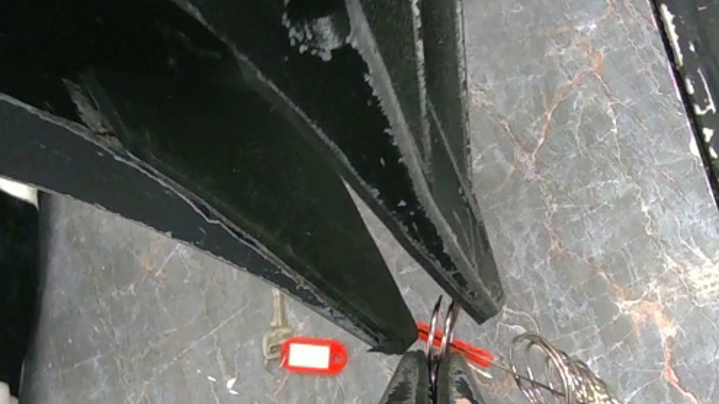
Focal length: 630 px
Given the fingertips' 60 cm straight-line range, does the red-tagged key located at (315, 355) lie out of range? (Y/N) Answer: N
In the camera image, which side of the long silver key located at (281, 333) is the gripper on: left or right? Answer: Right
